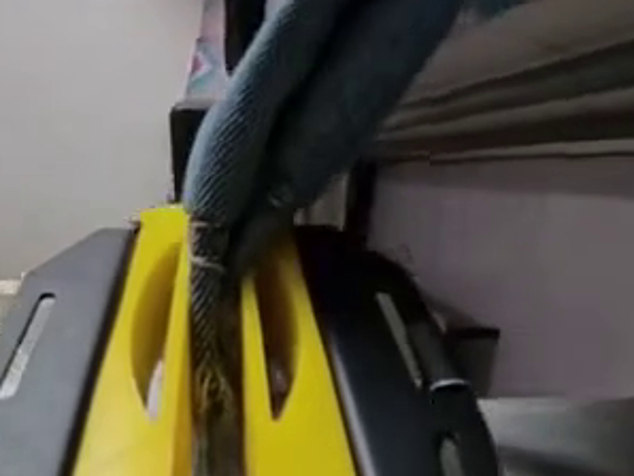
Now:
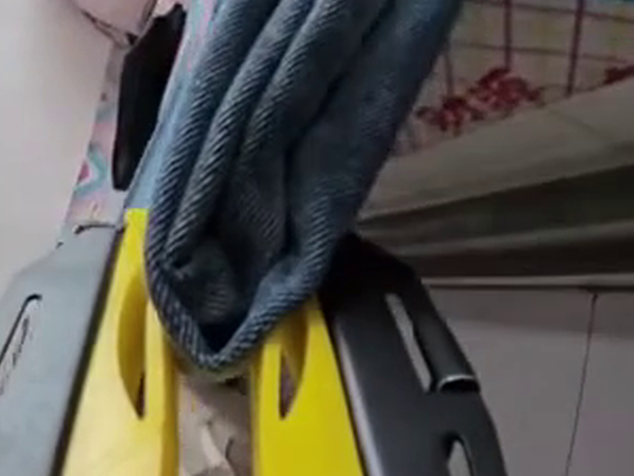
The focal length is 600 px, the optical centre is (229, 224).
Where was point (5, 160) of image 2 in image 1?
[114, 61]
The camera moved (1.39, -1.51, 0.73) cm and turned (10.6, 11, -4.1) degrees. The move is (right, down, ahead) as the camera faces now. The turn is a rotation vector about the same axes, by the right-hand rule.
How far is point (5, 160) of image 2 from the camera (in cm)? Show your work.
Same point in image 1: (114, 61)
Lens distortion: too large to triangulate
Depth by eye ≈ 226.5 cm
